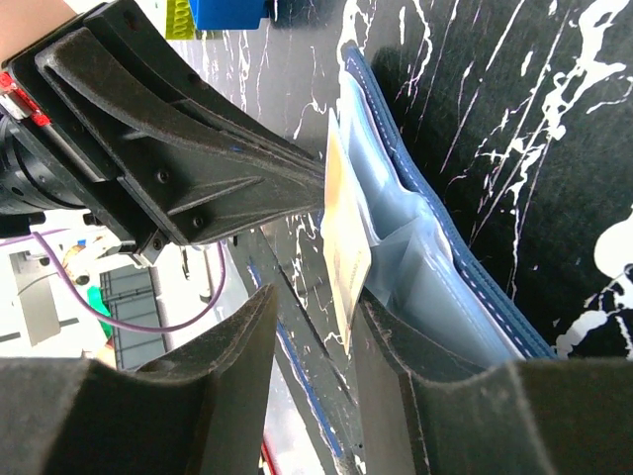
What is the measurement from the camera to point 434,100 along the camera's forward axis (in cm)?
12.4

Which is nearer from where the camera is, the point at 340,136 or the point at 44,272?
the point at 340,136

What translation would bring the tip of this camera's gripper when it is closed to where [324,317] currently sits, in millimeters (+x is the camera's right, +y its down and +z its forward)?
(7, 30, 107)

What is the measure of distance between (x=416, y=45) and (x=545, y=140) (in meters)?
0.06

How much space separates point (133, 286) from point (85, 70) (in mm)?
3004

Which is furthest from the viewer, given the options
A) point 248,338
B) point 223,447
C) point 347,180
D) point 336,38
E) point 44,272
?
point 44,272

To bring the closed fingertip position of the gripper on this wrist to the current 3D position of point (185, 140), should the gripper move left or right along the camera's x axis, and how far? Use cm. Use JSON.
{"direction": "left", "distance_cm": 5.1}

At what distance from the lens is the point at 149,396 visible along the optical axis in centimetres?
4.4

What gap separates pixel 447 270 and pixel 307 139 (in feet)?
0.45

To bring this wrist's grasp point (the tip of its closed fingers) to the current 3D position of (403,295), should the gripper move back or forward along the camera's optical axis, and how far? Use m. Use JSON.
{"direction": "back", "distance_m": 0.019}

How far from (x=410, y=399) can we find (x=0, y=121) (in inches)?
8.33

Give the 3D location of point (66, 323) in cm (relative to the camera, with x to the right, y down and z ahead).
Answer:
(-177.0, 57.7, 271.5)

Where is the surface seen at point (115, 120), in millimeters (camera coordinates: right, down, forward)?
(-81, -49, 154)

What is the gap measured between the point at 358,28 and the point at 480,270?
0.356 ft

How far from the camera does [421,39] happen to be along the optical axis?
12.3cm

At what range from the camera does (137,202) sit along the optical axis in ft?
0.58

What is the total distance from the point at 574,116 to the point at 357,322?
79 mm

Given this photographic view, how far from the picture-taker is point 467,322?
0.11m

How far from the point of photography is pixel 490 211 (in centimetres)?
11.4

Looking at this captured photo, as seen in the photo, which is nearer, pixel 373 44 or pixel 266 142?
pixel 373 44

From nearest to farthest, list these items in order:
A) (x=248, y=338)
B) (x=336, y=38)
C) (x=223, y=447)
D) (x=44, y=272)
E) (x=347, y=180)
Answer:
(x=223, y=447) → (x=248, y=338) → (x=347, y=180) → (x=336, y=38) → (x=44, y=272)

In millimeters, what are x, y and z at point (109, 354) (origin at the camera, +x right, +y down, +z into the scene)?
(-1319, 719, 2441)

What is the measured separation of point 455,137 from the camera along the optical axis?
0.393 ft

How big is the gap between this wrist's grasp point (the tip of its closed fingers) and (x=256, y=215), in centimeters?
6.0

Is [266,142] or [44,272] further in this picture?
[44,272]

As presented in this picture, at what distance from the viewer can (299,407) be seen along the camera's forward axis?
0.37m

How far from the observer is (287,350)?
0.36 metres
